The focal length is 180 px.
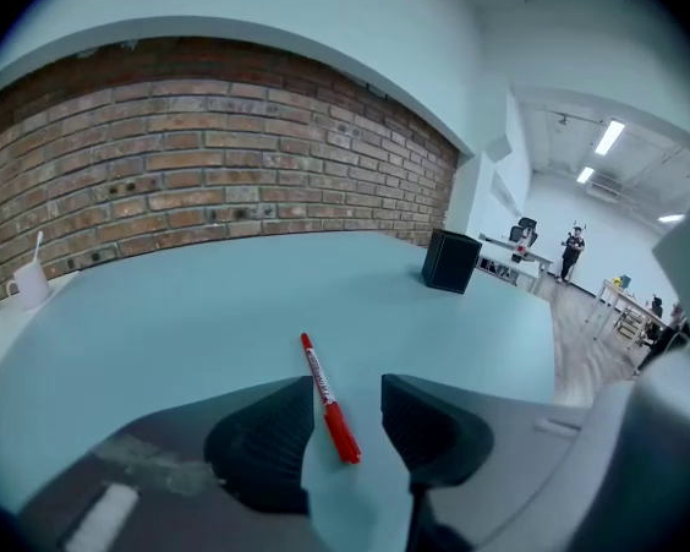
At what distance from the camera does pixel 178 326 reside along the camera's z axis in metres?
0.187

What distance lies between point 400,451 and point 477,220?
1.772 meters

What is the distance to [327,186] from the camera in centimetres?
69.1

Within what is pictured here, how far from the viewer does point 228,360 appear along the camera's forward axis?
0.162 metres

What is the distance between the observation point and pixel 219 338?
0.611 feet

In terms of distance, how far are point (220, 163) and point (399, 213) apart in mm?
883

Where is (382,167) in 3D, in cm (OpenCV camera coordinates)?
(17.9, -52.4, 81.1)

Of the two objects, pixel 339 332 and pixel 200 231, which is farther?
pixel 200 231

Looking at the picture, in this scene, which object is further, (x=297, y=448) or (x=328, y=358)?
(x=328, y=358)

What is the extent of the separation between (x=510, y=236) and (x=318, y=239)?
3.222m

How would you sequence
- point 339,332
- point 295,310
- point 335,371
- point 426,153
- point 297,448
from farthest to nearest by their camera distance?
point 426,153 > point 295,310 > point 339,332 > point 335,371 > point 297,448

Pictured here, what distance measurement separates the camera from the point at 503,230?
307.1 cm

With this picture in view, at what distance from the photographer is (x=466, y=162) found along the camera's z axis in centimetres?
114.1

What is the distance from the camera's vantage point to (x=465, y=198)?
1.227 m

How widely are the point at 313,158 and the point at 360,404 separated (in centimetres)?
73.2

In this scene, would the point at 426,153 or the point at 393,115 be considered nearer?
the point at 393,115

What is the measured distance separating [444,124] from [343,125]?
2.014ft

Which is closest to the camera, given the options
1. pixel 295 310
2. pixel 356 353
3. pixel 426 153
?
pixel 356 353

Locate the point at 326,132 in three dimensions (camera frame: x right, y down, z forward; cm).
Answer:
(-6.9, -53.7, 59.4)

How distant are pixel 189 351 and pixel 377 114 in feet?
3.313

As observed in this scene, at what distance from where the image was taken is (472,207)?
1201 mm

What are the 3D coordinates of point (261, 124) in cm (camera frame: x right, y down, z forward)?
(-26.1, -48.2, 46.2)

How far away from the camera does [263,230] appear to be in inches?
24.02
